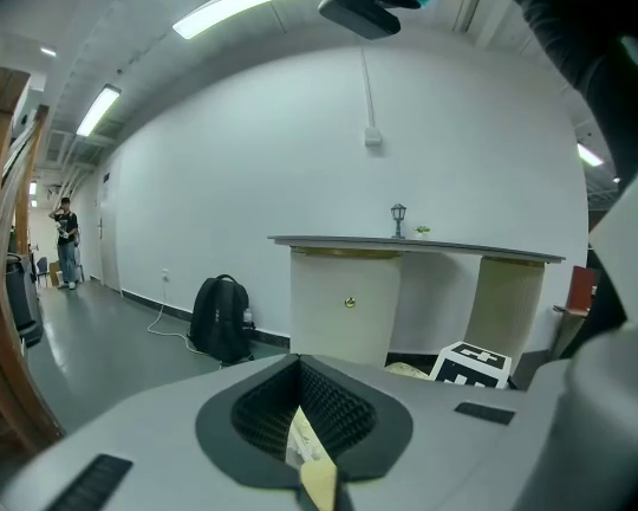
**Question:** Under 200 centimetres from the camera, the black backpack at x=221, y=318? (yes/no)
**Answer:** Yes.

**Question:** Is the spot at pixel x=251, y=222 less than 200 centimetres from the camera? (yes/no)
**Answer:** Yes.

**Question:** Less than 72 centimetres between the lens and the white cabinet at x=343, y=306? (yes/no)
**Answer:** Yes.

**Question:** From the camera, how far is the spot at pixel x=311, y=105?
**Answer:** 94.1 centimetres.

